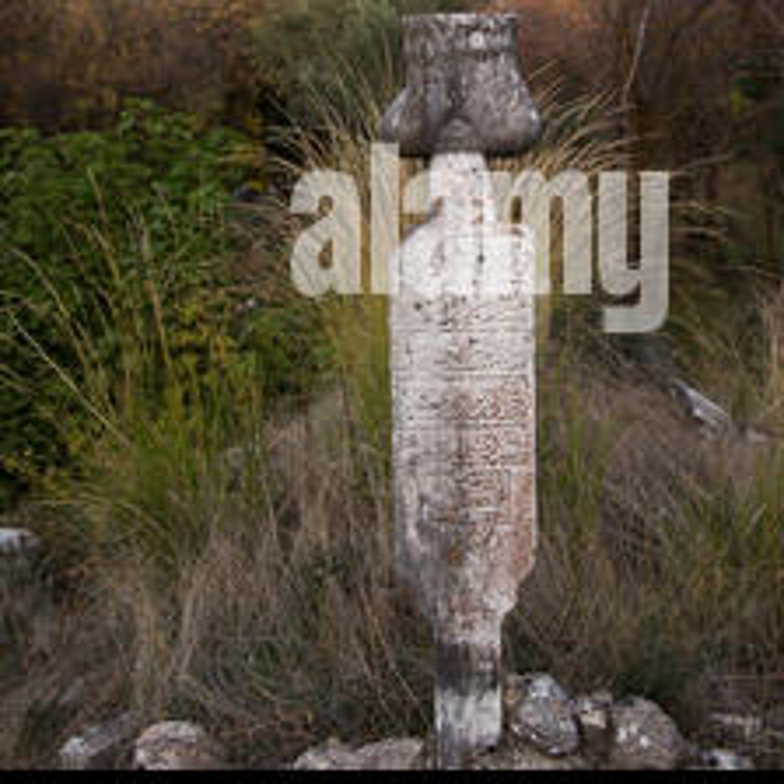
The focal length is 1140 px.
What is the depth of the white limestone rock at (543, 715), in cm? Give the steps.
Edges: (543, 673), (543, 753)
Physical span ≈ 17.8 cm
Apparent span = 753 − 673 = 80 px
Depth = focal length × physical span ÷ apparent span = 1140 × 17.8 ÷ 80 = 253.7 cm
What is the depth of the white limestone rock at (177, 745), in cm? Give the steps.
Edges: (132, 749), (221, 749)
Physical span ≈ 20.7 cm
Apparent span = 221 − 132 = 89 px
Depth = focal length × physical span ÷ apparent span = 1140 × 20.7 ÷ 89 = 265.1 cm
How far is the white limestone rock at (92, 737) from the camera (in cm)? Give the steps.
Edges: (57, 756), (136, 732)
Physical span ≈ 19.9 cm
Apparent span = √((136 − 57)² + (756 − 732)²) = 83 px
Depth = focal length × physical span ÷ apparent span = 1140 × 19.9 ÷ 83 = 273.3 cm
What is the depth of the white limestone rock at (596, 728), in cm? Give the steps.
Edges: (595, 691), (593, 756)
Physical span ≈ 14.7 cm
Apparent span = √((595 − 593)² + (756 − 691)²) = 65 px
Depth = focal length × physical span ÷ apparent span = 1140 × 14.7 ÷ 65 = 257.8 cm
